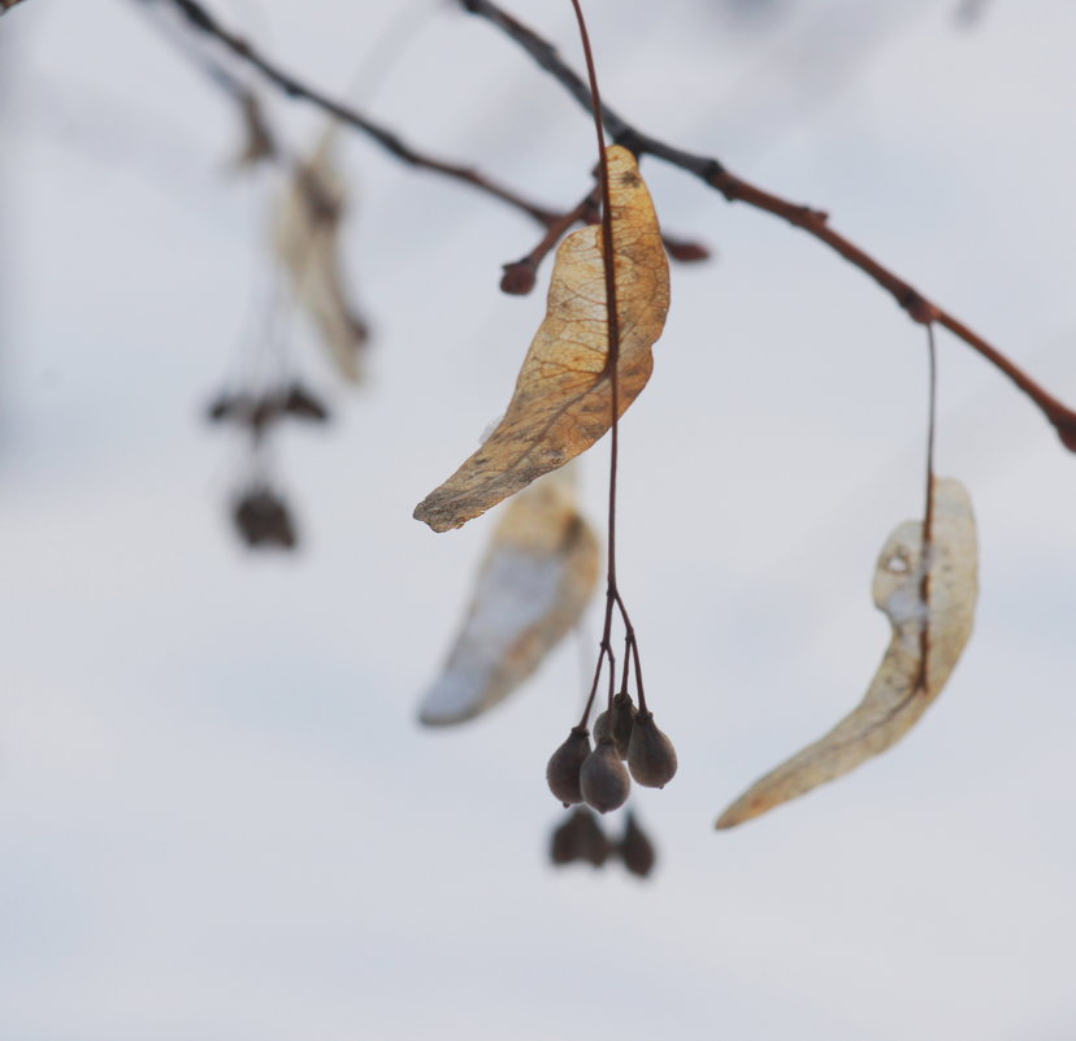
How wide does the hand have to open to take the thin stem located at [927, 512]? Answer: roughly 0.1 cm
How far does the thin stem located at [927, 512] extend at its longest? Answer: roughly 4.9 cm
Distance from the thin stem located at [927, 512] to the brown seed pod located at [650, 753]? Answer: roughly 6.6 cm
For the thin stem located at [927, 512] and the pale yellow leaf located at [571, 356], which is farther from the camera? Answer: the thin stem
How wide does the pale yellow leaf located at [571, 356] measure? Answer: roughly 1.4 cm
